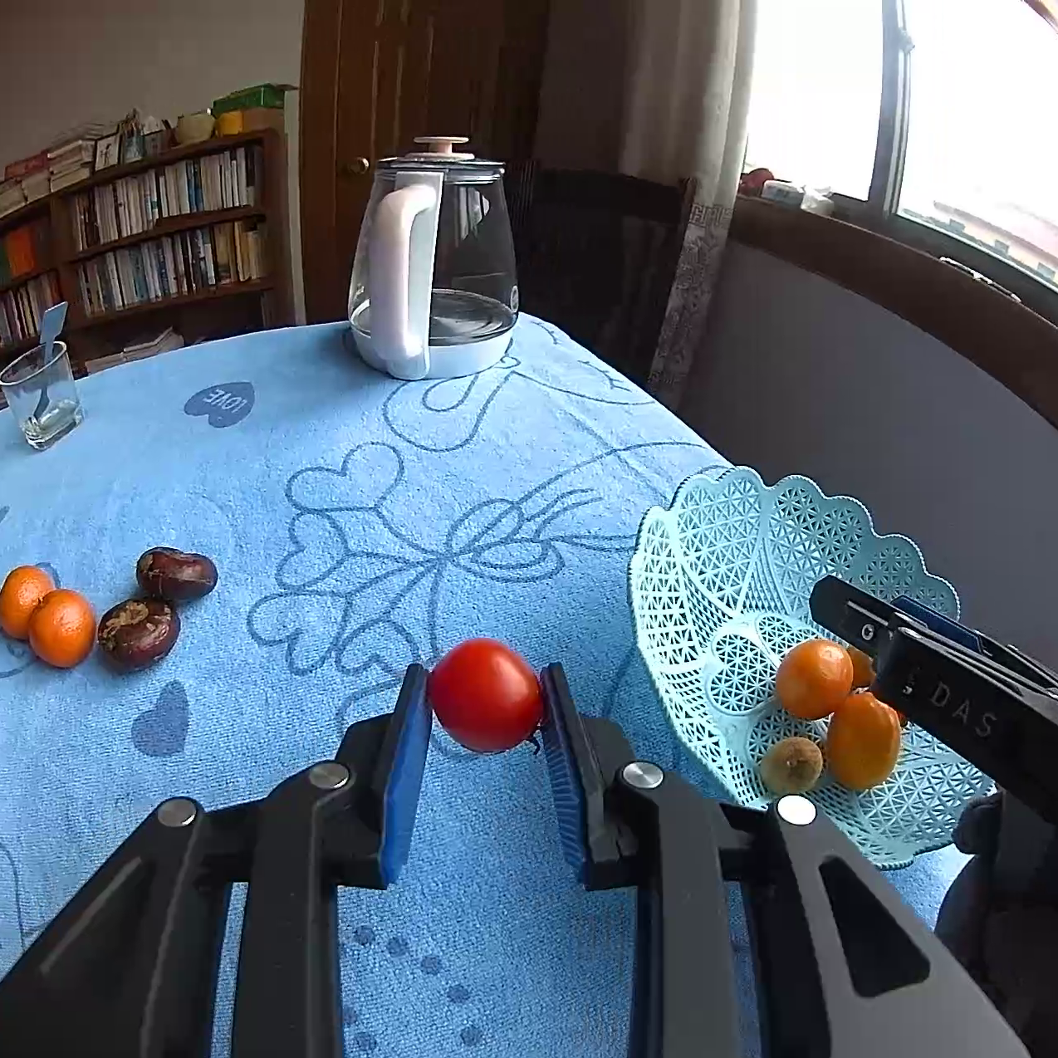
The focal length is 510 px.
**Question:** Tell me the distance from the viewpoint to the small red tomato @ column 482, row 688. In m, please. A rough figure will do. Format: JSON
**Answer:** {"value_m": 0.11}

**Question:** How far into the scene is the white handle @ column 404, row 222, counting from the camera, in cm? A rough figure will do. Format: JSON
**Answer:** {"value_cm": 28}

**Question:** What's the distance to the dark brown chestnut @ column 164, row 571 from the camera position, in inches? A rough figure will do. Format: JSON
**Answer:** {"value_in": 8}

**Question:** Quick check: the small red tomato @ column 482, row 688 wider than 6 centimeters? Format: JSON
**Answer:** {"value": false}

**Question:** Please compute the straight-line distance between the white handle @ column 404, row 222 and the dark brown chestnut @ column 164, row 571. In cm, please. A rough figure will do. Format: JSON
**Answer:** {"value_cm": 25}

